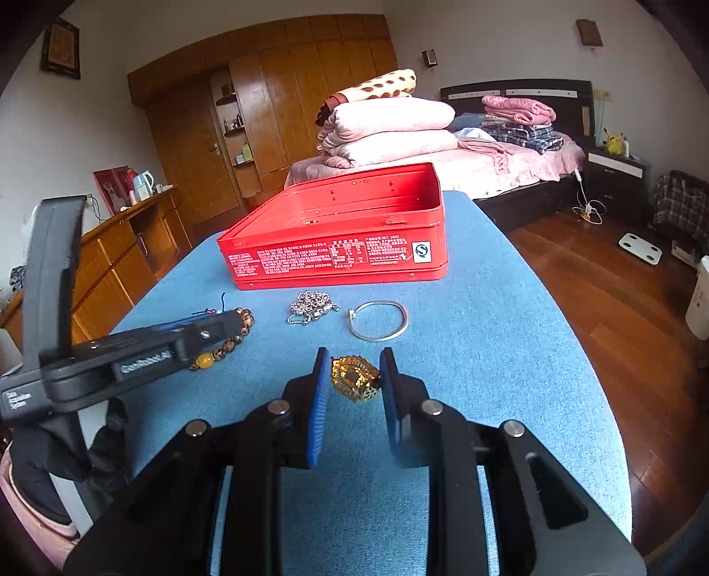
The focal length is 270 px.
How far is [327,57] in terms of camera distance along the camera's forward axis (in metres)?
2.600

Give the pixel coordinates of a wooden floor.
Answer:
(621,284)

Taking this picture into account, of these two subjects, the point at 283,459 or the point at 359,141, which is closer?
the point at 283,459

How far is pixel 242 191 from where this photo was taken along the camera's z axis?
10.927ft

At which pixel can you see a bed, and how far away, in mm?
[483,161], 1086 mm

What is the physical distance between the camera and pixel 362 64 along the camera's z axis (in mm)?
2792

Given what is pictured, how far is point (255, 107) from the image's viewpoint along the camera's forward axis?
2.652 meters

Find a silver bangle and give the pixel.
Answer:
(379, 319)

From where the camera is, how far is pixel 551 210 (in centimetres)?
140.4

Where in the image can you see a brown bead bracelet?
(224, 348)

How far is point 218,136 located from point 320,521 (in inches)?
163.40

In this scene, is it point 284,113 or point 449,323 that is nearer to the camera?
point 449,323

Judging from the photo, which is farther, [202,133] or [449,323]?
[202,133]

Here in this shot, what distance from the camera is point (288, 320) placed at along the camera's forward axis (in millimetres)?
238

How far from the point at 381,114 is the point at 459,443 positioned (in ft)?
4.234

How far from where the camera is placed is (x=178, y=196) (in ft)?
6.914

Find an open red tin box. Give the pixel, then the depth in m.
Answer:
(341,253), 0.250 m

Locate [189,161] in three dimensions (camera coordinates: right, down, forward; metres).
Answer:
(-2.362, -1.833, 3.038)

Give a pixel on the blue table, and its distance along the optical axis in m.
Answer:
(488,332), 0.177 m

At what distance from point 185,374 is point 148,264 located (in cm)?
142.1

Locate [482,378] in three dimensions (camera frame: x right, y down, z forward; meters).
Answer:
(0.078, 0.054, 0.149)

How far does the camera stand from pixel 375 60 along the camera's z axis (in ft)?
9.214

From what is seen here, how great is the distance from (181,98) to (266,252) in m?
4.187
